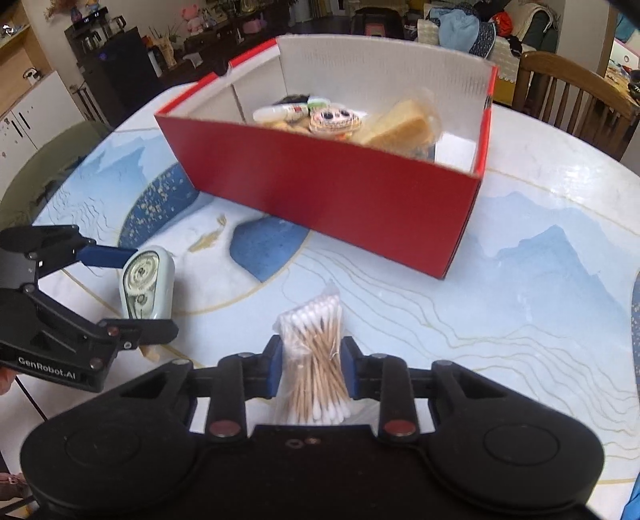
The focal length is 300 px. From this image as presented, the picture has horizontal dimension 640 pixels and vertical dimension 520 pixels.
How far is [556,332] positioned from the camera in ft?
0.59

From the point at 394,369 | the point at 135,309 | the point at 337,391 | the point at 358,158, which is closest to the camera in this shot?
the point at 394,369

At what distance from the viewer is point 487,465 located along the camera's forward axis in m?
0.04

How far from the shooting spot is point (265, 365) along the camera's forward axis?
0.10 meters

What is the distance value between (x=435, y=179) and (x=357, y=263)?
0.11 m

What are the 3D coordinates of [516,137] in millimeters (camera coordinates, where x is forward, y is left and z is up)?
(303, -271, 182)

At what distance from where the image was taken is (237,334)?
0.22 meters

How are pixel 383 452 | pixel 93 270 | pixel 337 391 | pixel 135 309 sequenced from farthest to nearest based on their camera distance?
1. pixel 93 270
2. pixel 135 309
3. pixel 337 391
4. pixel 383 452

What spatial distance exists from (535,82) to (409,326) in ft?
6.20

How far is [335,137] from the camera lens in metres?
0.27

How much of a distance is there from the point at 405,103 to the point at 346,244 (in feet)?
0.47

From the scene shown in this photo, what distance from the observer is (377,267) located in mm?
236

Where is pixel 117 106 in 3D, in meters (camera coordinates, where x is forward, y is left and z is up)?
(1.665, 1.536, 1.291)

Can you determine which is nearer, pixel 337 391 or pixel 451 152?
pixel 337 391

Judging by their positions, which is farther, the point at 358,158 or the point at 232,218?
the point at 232,218

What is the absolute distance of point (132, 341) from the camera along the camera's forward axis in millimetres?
148

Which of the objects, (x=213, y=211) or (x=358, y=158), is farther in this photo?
(x=213, y=211)

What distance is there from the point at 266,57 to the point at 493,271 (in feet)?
1.18

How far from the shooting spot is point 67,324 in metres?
0.12

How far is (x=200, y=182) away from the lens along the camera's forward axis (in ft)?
0.98

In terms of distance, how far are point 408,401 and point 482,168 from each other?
0.13m

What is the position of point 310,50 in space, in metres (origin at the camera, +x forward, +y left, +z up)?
(0.303, 0.006, 0.284)

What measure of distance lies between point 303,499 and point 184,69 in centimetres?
302.6
